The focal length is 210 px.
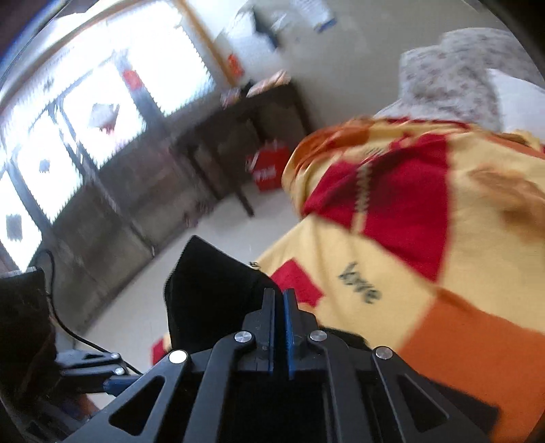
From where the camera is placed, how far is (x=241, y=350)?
0.235ft

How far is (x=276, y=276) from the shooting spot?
27.1 centimetres

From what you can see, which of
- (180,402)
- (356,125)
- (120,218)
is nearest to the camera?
(180,402)

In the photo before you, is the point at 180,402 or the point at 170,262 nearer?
the point at 180,402

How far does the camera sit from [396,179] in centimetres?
22.4

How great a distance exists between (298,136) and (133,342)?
2.17m

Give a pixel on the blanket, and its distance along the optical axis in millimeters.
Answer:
[425,272], 172 millimeters

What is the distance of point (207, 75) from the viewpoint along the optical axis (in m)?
1.63

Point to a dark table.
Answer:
(238,116)

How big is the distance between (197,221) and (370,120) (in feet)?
5.98

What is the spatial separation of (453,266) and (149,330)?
1.63 m

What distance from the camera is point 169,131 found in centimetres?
169.8

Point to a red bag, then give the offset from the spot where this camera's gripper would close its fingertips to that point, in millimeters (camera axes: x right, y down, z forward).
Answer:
(268,167), offset (-38, -613, 1431)

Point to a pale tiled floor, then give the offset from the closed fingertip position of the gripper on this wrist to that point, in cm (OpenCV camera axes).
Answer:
[218, 231], offset (-43.7, -11.9, 149.5)

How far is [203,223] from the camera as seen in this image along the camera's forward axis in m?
1.88

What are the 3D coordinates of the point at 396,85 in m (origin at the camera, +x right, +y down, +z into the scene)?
(0.679, -0.869, 0.769)

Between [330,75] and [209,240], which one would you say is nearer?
[330,75]

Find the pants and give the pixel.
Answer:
(211, 293)

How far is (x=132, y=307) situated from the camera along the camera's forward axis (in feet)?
4.99

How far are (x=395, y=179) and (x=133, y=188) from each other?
2.19 metres

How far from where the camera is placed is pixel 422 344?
132 millimetres

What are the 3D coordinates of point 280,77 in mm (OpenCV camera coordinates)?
(52, -1246, 1240)
